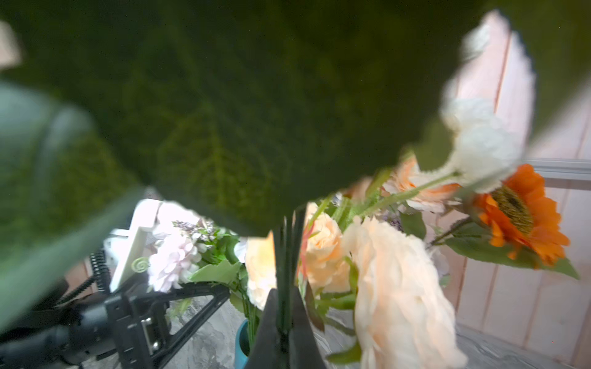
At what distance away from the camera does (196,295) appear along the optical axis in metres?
0.190

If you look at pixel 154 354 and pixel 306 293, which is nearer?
pixel 306 293

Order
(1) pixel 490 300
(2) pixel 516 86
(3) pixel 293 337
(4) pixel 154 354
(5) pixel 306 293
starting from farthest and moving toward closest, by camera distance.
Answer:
1. (1) pixel 490 300
2. (2) pixel 516 86
3. (4) pixel 154 354
4. (5) pixel 306 293
5. (3) pixel 293 337

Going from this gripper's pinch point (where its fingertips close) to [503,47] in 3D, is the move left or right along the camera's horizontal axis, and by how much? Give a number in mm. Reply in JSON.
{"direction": "right", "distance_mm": 429}

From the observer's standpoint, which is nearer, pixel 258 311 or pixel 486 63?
pixel 258 311

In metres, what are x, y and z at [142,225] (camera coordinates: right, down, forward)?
(-0.137, 0.041, 0.204)

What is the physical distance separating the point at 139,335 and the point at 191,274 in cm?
5.6

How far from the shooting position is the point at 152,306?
17.2cm

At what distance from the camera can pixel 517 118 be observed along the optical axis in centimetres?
40.2

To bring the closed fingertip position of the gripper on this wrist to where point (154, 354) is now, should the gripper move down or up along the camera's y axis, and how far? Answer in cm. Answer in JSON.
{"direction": "down", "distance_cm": 8.2}

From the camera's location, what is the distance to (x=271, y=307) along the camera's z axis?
3.06 inches

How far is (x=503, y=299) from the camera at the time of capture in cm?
46.6

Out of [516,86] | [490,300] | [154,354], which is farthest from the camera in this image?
[490,300]

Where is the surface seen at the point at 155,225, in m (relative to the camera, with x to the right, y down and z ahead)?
(-0.123, 0.041, 0.202)

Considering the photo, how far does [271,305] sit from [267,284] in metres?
0.049

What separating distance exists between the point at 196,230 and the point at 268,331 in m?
0.138

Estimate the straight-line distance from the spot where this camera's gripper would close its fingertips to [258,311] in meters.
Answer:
0.108

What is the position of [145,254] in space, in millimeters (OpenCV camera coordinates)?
(-140, 72, 213)

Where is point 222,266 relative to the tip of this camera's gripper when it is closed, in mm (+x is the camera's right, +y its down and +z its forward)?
(-51, 20, 89)

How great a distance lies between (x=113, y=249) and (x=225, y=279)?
0.123 meters

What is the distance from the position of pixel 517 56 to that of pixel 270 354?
2.024 feet

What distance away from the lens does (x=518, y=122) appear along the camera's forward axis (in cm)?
40.3

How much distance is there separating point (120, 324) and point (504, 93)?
67.7 cm

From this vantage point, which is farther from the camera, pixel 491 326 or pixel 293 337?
pixel 491 326

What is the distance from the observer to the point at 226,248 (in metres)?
0.188

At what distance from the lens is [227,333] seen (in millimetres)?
506

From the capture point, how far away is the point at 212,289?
192mm
